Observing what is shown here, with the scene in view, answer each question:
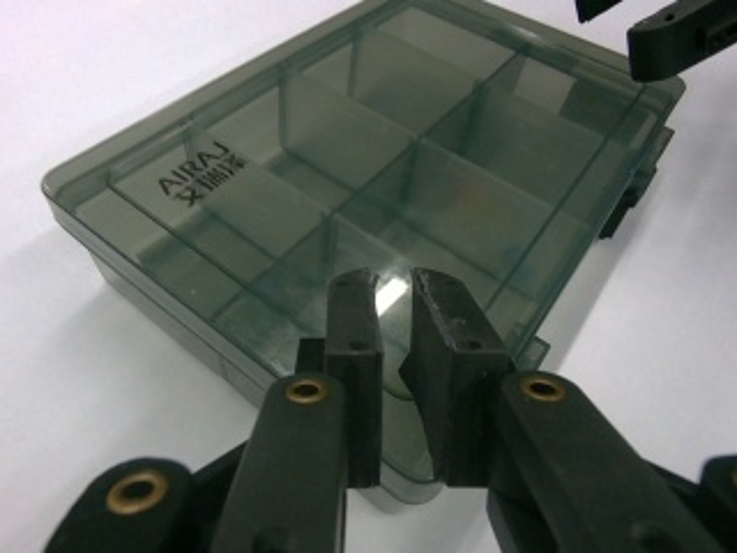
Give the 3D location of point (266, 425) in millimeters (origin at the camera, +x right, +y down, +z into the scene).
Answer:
(-13, 19, 63)

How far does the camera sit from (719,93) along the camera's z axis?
0.30m

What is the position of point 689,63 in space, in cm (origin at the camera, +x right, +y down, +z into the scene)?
(11.2, -7.4, 17.6)

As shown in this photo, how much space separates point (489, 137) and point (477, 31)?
0.06 m

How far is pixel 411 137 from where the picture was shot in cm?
17.3

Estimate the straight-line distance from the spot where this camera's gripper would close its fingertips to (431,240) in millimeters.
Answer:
91

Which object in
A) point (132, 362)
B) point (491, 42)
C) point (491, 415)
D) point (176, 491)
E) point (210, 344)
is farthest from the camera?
point (491, 42)

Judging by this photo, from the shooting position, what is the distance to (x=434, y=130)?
181 mm

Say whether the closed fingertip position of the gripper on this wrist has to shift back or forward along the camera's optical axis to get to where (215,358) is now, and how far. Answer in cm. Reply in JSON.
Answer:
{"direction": "forward", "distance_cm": 3.3}

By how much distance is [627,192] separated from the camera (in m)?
0.19

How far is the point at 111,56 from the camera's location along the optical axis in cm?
25.2

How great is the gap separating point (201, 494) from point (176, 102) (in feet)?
0.47

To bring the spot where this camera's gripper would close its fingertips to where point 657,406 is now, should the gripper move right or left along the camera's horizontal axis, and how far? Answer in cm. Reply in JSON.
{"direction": "right", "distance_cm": 9.1}

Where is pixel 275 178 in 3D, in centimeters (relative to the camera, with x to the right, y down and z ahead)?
(-2.9, -3.0, 15.5)

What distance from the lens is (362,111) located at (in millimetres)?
180

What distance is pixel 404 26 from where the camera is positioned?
0.792 ft

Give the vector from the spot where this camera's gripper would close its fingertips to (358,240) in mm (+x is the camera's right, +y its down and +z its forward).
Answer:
(-9, -18, 30)

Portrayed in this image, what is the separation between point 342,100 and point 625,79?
12.4cm

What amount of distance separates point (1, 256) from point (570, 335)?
0.21 meters

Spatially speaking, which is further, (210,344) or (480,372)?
(210,344)

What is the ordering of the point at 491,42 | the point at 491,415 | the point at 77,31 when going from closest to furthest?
1. the point at 491,415
2. the point at 491,42
3. the point at 77,31

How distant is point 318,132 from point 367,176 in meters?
0.03

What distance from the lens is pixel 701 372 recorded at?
181 mm

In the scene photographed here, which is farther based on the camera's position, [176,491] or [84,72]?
[84,72]

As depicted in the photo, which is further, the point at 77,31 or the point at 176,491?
the point at 77,31

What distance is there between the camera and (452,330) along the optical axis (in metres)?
0.08

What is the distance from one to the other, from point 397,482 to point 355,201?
91 mm
